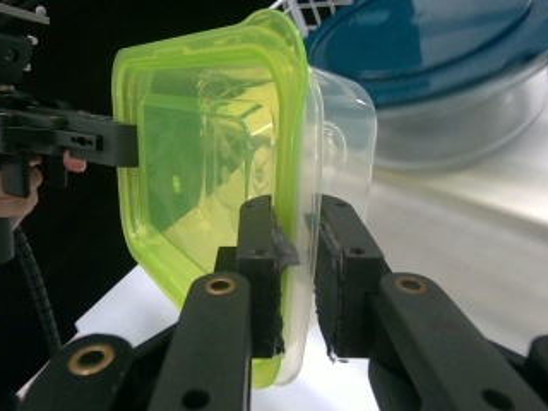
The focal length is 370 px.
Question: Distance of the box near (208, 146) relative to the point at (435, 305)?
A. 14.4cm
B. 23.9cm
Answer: A

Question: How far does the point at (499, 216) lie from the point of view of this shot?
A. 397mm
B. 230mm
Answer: A

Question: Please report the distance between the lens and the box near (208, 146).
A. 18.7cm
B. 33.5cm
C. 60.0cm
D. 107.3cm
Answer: A

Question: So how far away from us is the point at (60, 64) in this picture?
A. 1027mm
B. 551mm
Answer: A

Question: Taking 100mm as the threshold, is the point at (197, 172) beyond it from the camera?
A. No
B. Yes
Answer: B

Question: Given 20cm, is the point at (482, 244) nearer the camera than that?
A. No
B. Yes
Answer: A

